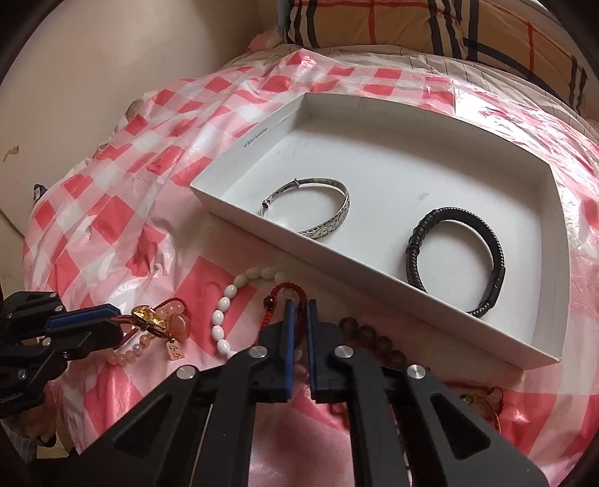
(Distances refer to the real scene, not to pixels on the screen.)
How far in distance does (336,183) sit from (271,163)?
8.0cm

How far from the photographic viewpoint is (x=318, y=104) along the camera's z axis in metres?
0.235

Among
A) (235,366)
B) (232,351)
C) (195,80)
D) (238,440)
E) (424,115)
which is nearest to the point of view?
(238,440)

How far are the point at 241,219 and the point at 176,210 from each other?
3.52 inches

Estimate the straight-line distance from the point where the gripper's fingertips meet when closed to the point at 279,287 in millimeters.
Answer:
25

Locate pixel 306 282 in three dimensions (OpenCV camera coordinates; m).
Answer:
(0.003, 0.019, 0.142)

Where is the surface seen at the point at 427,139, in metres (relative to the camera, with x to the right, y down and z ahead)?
(0.126, -0.111, 0.184)

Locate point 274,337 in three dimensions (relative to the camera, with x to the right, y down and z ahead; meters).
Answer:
(-0.011, 0.035, 0.090)

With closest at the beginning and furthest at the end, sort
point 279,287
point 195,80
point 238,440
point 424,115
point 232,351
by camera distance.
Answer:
point 238,440 → point 232,351 → point 279,287 → point 424,115 → point 195,80

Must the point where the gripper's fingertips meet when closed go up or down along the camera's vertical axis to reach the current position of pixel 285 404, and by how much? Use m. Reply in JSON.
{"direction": "down", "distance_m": 0.044}

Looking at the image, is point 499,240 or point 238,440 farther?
point 499,240

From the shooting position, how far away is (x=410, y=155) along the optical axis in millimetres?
185

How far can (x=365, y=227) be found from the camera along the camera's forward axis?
0.157m

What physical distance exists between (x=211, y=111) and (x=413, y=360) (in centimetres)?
46.2

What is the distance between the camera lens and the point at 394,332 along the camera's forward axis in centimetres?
11.7

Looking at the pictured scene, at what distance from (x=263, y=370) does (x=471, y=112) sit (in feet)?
1.372

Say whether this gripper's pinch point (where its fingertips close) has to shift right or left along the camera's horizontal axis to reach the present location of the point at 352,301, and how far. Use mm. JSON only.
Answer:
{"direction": "right", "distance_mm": 29}

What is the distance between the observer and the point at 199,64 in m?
0.627

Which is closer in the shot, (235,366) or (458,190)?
(235,366)

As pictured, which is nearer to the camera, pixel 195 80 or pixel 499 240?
pixel 499 240

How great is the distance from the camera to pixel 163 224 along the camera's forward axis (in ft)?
0.627

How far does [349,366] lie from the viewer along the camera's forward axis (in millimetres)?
71

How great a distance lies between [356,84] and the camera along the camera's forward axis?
0.357 metres

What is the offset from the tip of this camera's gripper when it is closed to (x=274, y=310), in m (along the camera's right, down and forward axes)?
(-0.017, 0.000, 0.009)

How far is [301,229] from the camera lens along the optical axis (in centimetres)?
16.7

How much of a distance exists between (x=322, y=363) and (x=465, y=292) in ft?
0.343

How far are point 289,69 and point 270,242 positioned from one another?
19.67 inches
